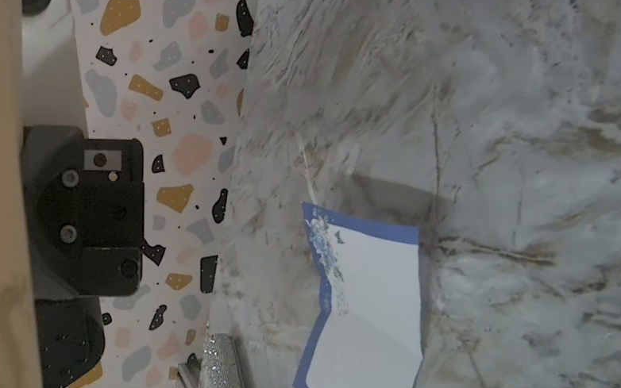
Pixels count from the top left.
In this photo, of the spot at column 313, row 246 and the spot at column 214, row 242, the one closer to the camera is the spot at column 313, row 246.
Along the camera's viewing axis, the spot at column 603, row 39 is 33.2 centimeters out.
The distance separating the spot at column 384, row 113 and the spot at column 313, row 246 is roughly 11.9 centimeters.
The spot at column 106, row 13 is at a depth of 67.8 centimeters.
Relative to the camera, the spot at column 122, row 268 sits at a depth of 21.5 centimeters.
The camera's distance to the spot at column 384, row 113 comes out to 46.7 centimeters.
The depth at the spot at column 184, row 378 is 80.3 centimeters.
